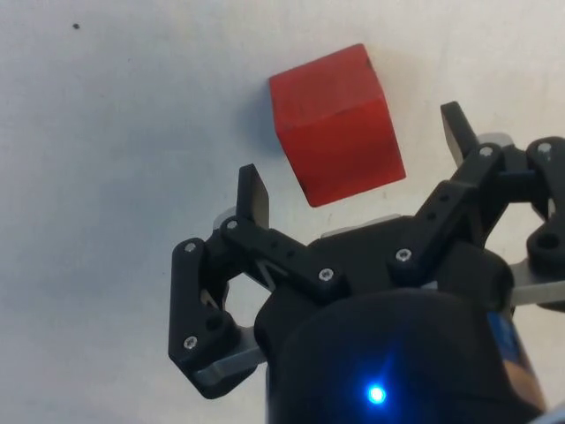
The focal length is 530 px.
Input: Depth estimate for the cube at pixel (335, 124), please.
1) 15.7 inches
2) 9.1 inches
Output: 2)
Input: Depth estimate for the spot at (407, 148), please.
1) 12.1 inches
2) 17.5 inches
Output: 1)
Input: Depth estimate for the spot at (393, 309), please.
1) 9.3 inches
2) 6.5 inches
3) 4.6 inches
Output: 3)
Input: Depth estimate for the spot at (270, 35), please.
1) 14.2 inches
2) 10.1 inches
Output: 2)
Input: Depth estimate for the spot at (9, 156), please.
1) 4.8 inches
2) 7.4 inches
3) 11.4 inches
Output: 3)
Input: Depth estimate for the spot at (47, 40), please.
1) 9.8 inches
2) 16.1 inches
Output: 1)
